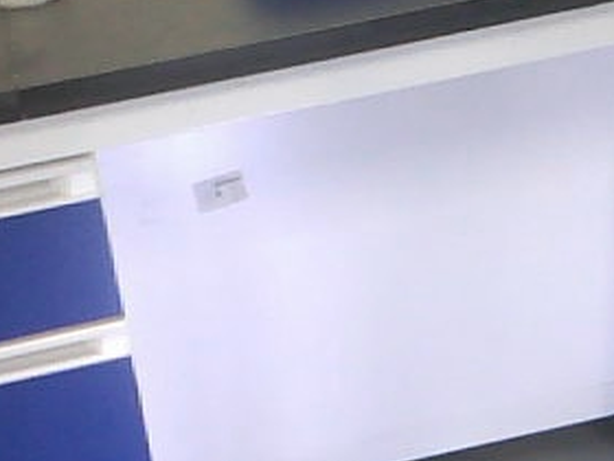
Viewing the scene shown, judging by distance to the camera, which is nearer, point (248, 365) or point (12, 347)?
point (12, 347)

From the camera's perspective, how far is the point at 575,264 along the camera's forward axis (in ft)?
4.596

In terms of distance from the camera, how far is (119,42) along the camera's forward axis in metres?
0.819

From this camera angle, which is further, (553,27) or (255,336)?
(255,336)

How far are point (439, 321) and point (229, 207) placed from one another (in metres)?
0.324

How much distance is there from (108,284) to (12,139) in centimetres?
14.6

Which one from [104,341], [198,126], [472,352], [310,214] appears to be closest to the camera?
[198,126]

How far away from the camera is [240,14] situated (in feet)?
2.786

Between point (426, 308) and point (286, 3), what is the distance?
0.602 meters

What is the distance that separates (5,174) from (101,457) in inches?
10.65

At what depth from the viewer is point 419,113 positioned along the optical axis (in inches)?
49.31

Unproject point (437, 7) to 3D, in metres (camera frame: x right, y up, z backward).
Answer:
(0.094, 0.161, -0.812)

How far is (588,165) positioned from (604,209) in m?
0.067

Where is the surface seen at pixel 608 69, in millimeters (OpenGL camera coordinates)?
(341, 182, -1295)

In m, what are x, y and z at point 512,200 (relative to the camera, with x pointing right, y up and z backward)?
(0.244, 0.034, -1.335)

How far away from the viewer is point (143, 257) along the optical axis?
4.054 ft

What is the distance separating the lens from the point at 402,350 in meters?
1.387

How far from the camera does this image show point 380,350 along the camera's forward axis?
137.8 cm

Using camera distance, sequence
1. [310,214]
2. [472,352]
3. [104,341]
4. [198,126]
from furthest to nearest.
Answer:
[472,352]
[310,214]
[104,341]
[198,126]

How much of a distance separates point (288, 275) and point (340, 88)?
1.628 ft

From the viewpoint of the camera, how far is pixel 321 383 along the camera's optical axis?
137.6 cm

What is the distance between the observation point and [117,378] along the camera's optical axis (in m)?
0.888

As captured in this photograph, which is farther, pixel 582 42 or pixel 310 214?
pixel 310 214
